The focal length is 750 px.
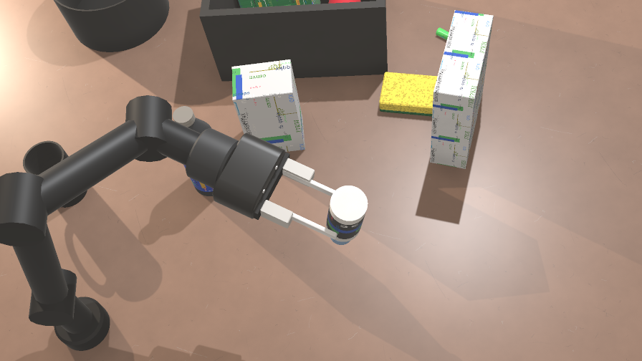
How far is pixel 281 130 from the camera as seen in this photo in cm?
120.8

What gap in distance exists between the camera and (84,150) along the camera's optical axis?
871 millimetres

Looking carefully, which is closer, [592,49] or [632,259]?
[632,259]

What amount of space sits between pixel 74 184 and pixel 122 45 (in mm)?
623

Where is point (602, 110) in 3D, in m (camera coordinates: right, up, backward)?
(0.469, 0.116, -1.242)

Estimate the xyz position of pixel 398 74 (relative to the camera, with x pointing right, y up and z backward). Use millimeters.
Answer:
(133, 182, -1289)

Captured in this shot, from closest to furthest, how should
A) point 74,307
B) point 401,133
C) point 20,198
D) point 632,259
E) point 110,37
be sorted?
point 20,198
point 74,307
point 632,259
point 401,133
point 110,37

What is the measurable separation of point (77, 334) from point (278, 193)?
37.6 cm

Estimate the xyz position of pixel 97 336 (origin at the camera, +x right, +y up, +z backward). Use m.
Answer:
(-0.330, -0.230, -1.102)

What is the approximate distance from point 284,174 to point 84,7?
2.523 feet

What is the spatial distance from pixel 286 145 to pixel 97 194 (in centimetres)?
33.0

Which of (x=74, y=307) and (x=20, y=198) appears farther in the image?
(x=74, y=307)

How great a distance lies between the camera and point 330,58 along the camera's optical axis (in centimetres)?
129.1

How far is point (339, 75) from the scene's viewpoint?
1.33 metres

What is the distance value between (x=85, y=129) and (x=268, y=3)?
0.40 m

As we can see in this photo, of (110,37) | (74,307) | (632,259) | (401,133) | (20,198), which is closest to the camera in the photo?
(20,198)

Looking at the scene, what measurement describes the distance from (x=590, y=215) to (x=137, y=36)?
863mm

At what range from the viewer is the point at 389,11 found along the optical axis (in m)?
1.40

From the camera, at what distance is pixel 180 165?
4.171 ft

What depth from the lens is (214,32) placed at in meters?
1.24

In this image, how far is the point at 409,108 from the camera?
1261mm

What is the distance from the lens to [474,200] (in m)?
1.18

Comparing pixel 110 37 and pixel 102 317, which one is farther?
pixel 110 37
